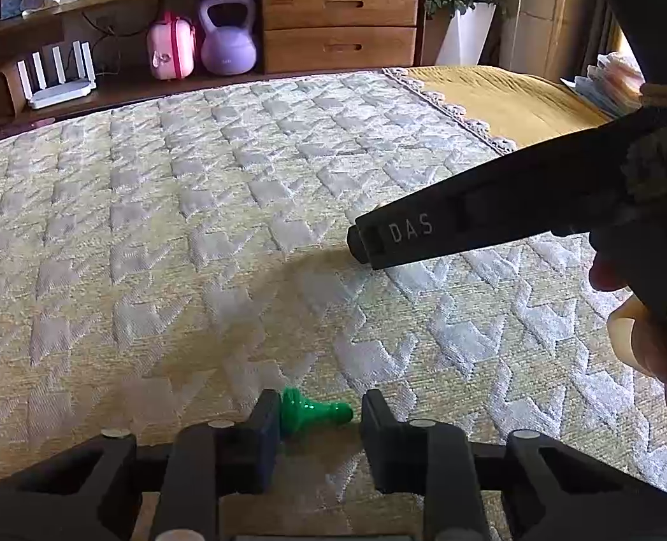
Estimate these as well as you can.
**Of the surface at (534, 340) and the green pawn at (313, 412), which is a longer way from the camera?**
The surface at (534, 340), by depth.

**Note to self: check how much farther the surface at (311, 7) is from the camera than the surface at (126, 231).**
The surface at (311, 7) sits 105.4cm further back.

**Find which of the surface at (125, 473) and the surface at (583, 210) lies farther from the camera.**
It would be the surface at (583, 210).

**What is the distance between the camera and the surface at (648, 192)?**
That's 9.2cm.

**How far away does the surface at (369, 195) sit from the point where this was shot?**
Depth: 28.2cm.

